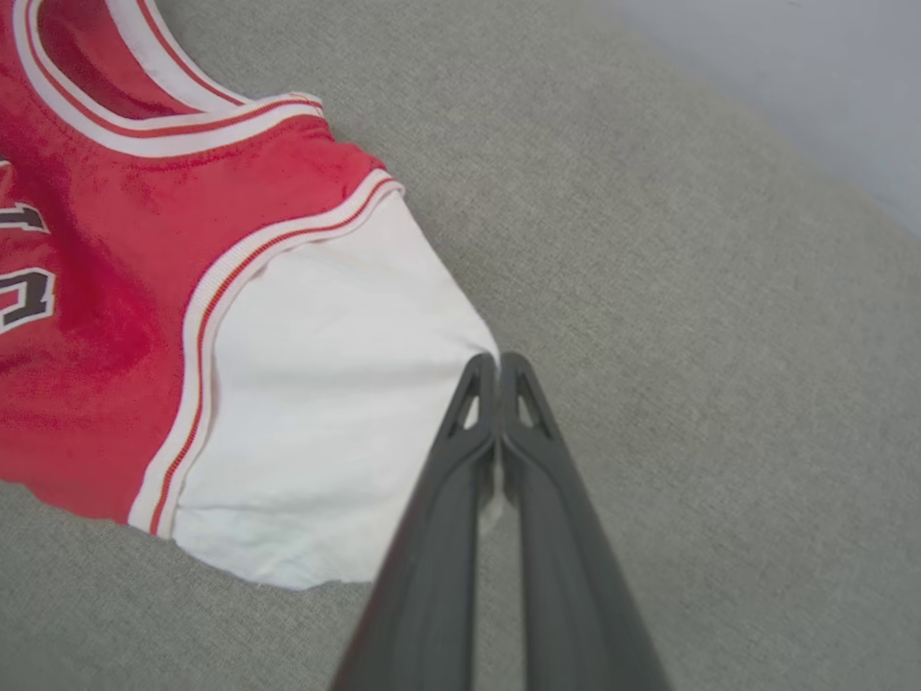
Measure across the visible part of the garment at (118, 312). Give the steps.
Physical size ≈ 18.9 cm
Edge pixels: (29, 485), (232, 94)
Size in pixels = √((232 − 29)² + (485 − 94)²) = 441 px
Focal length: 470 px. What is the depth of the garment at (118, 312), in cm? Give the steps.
Distance = focal length × physical size / size in pixels = 470 × 18.9 / 441 = 20.1 cm
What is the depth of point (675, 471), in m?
0.224
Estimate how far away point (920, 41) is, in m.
0.346
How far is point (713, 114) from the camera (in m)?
0.299
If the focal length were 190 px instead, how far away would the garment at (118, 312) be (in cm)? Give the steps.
Distance = focal length × physical size / size in pixels = 190 × 18.9 / 441 = 8.1 cm
